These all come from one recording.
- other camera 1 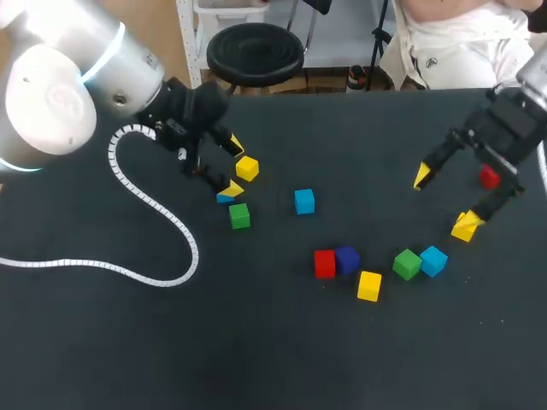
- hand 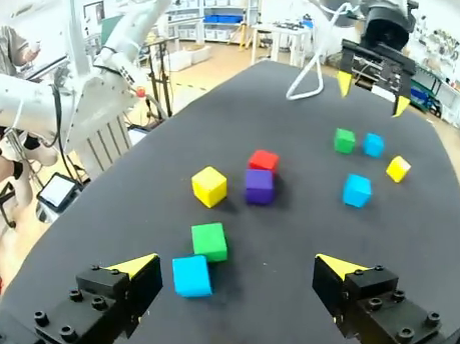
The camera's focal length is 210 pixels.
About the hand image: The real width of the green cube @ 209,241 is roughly 3.2 centimetres.
